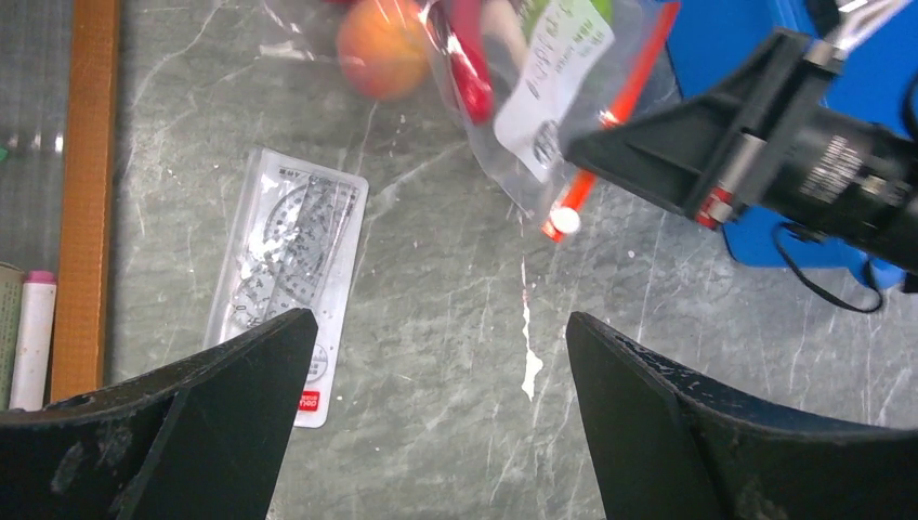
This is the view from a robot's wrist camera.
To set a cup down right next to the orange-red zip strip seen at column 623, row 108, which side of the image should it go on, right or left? Right.
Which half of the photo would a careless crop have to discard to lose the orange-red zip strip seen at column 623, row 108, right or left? Right.
